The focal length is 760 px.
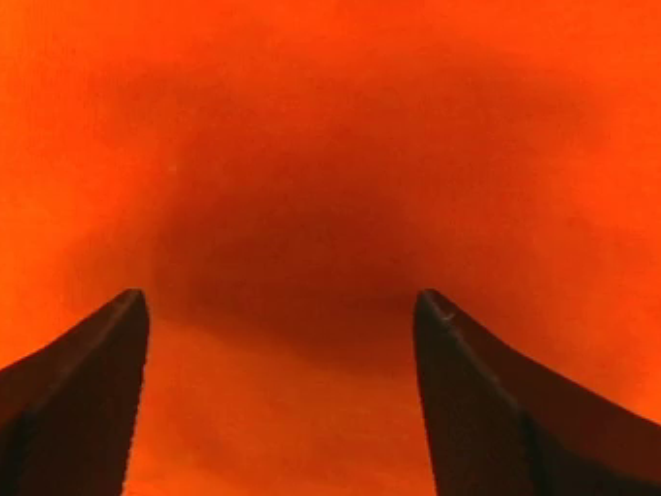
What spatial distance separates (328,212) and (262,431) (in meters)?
0.060

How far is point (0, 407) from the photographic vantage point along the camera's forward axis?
8.7 cm

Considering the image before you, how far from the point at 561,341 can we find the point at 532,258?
0.065 feet

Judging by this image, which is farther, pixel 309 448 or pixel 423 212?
pixel 309 448

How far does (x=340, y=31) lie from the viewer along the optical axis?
130mm

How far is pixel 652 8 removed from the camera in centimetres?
12.1

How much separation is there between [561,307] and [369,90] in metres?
0.057

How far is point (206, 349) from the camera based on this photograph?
0.555 ft

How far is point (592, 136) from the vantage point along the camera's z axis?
0.133 m

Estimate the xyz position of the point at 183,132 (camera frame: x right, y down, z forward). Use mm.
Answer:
(-28, -22, 143)

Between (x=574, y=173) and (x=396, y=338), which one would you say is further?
(x=396, y=338)

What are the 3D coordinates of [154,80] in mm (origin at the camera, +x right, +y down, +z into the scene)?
(-33, -31, 139)

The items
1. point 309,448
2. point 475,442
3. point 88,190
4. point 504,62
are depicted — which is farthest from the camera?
point 309,448

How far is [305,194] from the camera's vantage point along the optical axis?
14.7 cm

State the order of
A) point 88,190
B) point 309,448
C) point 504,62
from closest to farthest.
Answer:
point 504,62
point 88,190
point 309,448

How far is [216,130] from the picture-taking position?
0.142 m

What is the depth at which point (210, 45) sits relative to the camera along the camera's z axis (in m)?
0.134

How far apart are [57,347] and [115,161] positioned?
0.164 feet

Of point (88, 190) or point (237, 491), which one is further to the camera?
point (237, 491)

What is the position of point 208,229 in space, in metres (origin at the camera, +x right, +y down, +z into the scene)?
(-0.025, -0.004, 0.154)

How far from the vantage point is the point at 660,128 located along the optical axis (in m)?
0.130

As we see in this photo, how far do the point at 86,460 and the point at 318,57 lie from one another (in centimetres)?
7.6

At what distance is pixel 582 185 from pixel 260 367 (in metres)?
0.078
